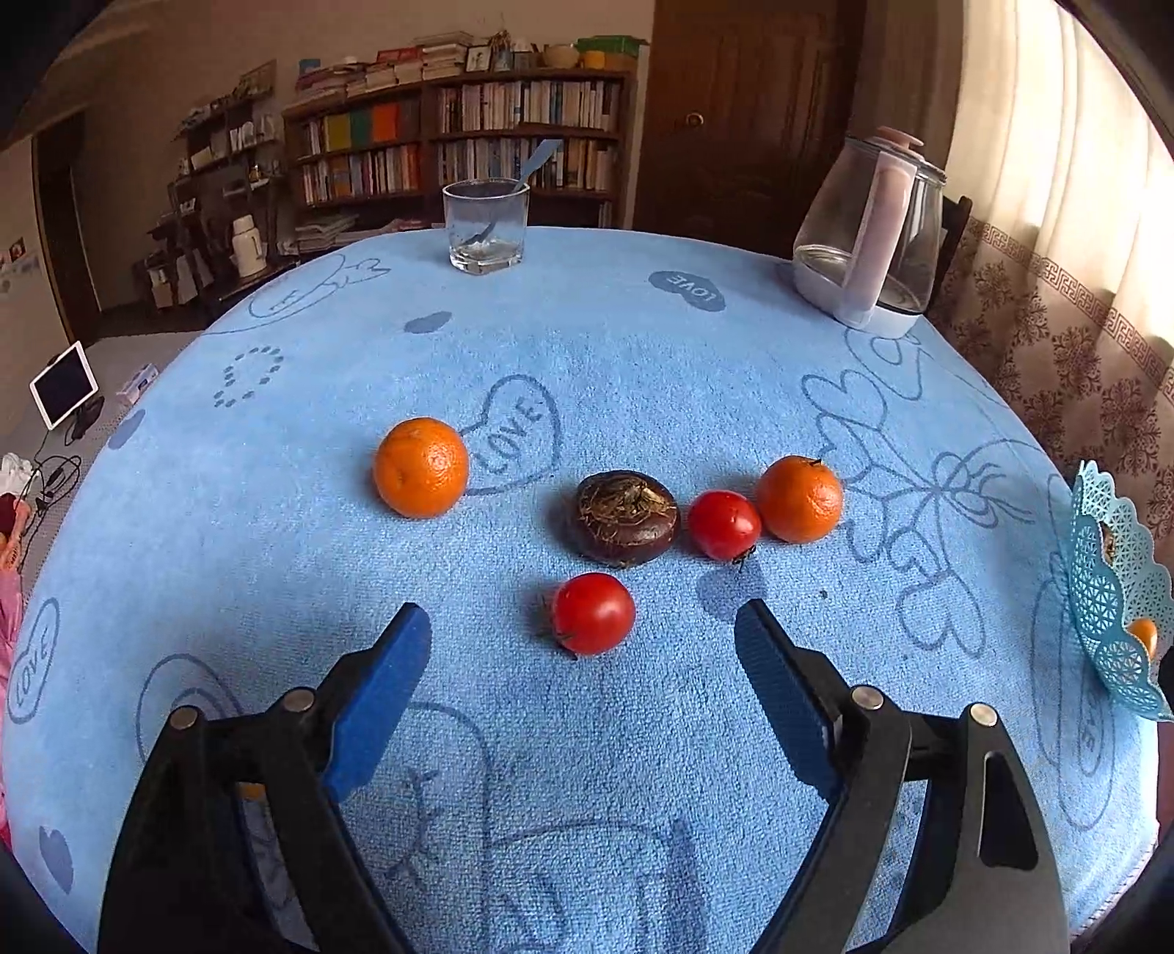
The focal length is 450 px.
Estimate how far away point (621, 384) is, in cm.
24.6
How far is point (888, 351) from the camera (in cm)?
31.8
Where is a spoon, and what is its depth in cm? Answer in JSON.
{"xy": [548, 147], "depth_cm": 27.0}
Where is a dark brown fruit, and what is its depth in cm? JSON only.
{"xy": [625, 518], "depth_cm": 16.0}
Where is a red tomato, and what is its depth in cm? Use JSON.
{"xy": [593, 610], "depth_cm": 13.5}
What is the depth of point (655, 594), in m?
0.163
